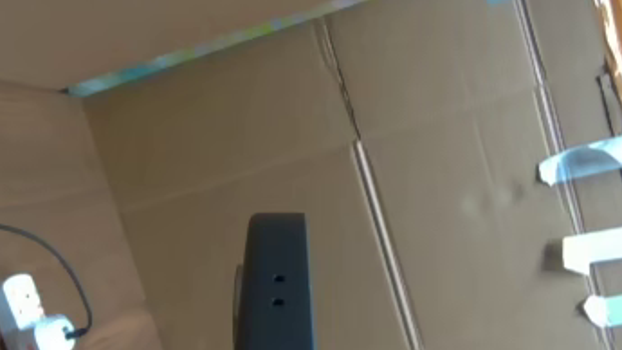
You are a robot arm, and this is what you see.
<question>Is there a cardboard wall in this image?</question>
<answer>Yes.</answer>
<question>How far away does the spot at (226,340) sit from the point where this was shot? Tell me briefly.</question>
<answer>102.2 cm or so.</answer>
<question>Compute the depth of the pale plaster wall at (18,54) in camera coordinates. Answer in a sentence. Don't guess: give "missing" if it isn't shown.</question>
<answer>missing</answer>
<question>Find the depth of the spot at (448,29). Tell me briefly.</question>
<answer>Approximately 97.2 cm.</answer>
